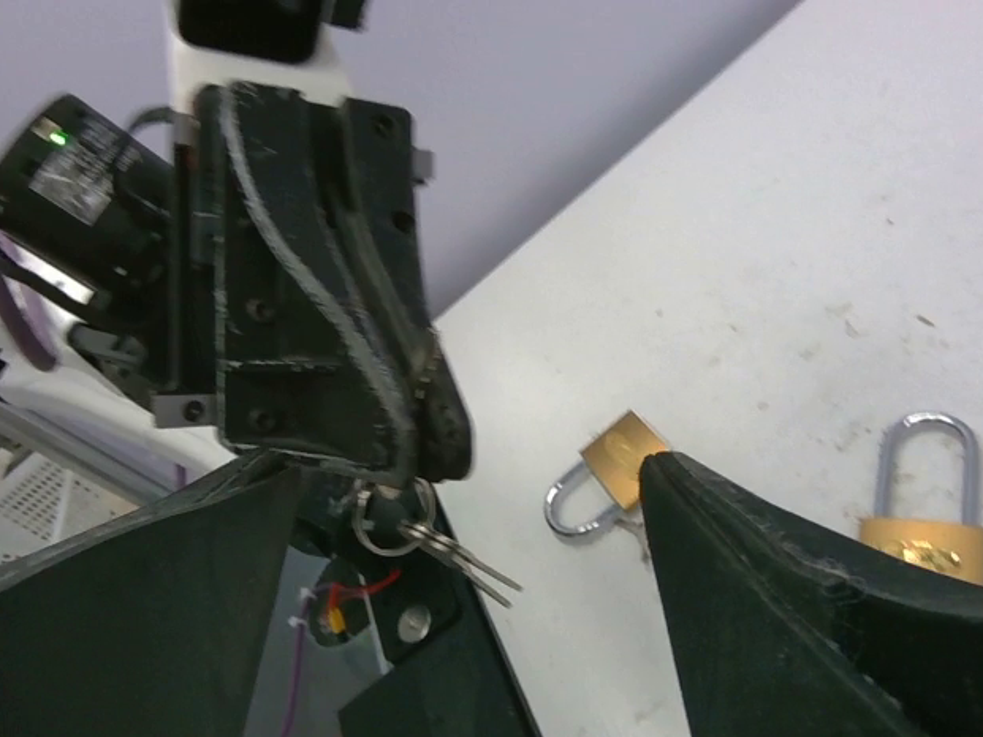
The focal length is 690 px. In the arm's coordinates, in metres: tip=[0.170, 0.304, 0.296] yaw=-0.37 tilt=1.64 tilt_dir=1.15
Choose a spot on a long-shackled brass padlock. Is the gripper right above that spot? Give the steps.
Long-shackled brass padlock: at (944, 546)
Where the gripper would land: (465, 462)
Error right in the picture ≈ 0.090 m
Error up in the picture ≈ 0.086 m, ignoring height (the point only appears below the landing spot because of the viewpoint)
Picture right, in the arm's axes = (cos(yaw), sin(yaw)) = (cos(-0.37), sin(-0.37)) = (0.932, -0.362)
Picture up, in the arm's axes = (-sin(yaw), cos(yaw)) = (0.362, 0.932)
Move = error right · picture right + error up · picture up = 0.090 · (0.932, -0.362) + 0.086 · (0.362, 0.932) = (0.115, 0.048) m
Target = tip + move = (0.170, 0.304) + (0.115, 0.048) = (0.285, 0.352) m
Length of the move = √(0.115² + 0.048²) = 0.125 m
Lined up (within 0.02 m)? 0.125 ≥ 0.02, so no
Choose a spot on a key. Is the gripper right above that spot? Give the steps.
Key: at (440, 546)
Where the gripper would land: (465, 462)
Error right in the picture ≈ -0.230 m
Error up in the picture ≈ 0.200 m, ignoring height (the point only appears below the landing spot because of the viewpoint)
Picture right, in the arm's axes = (cos(yaw), sin(yaw)) = (cos(-0.37), sin(-0.37)) = (0.932, -0.362)
Picture up, in the arm's axes = (-sin(yaw), cos(yaw)) = (0.362, 0.932)
Move = error right · picture right + error up · picture up = -0.230 · (0.932, -0.362) + 0.200 · (0.362, 0.932) = (-0.142, 0.270) m
Target = tip + move = (0.170, 0.304) + (-0.142, 0.270) = (0.028, 0.574) m
Length of the move = √((-0.142)² + 0.270²) = 0.305 m
Lined up (within 0.02 m)? 0.305 ≥ 0.02, so no
